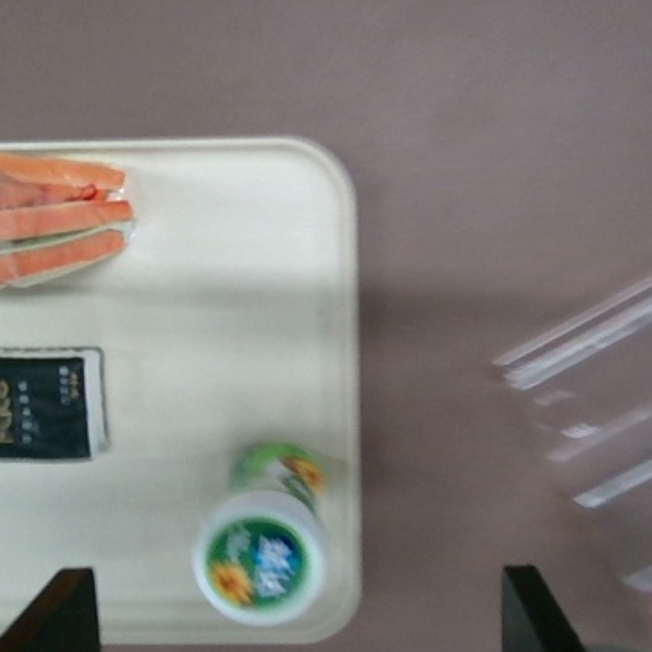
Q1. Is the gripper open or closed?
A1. Open

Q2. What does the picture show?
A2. A cream tray on a brownish surface holds orange sticks in clear wrap, a black packet and a white-lidded container with a green label, with a clear plastic object off to the right.

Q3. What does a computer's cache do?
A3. It keeps frequently used data close at hand so it can be accessed faster.

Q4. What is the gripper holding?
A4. Nothing

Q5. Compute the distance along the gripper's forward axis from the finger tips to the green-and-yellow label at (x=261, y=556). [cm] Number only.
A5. 12.8

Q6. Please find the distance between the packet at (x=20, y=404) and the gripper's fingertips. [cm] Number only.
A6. 23.5

